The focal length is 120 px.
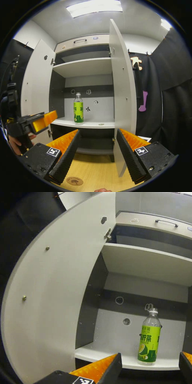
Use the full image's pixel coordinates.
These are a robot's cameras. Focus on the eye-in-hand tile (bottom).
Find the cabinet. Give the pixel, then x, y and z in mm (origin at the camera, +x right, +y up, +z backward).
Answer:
[156, 264], at (240, 119, -434)

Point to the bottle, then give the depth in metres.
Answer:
(149, 337), 0.280 metres

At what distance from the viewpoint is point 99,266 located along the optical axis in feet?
1.604

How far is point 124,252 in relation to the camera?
43.8cm

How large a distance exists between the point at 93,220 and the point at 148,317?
36.9 cm

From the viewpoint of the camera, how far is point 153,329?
285mm

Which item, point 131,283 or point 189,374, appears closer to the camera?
point 189,374

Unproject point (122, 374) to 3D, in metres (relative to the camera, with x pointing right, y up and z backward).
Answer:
(0.075, -0.495, -0.439)

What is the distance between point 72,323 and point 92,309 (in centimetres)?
20.4

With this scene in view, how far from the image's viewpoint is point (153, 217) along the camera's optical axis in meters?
0.440

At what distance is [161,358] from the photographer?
0.323 meters

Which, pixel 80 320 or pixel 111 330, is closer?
pixel 80 320

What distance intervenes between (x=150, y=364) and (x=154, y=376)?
294 millimetres

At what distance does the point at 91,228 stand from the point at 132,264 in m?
0.288

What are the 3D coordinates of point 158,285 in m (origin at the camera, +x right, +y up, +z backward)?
(0.320, 0.018, -0.542)

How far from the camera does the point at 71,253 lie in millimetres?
252

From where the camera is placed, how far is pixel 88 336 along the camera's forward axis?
49.3 cm

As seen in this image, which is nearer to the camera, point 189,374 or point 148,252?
point 189,374

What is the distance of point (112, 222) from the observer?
41.8 cm
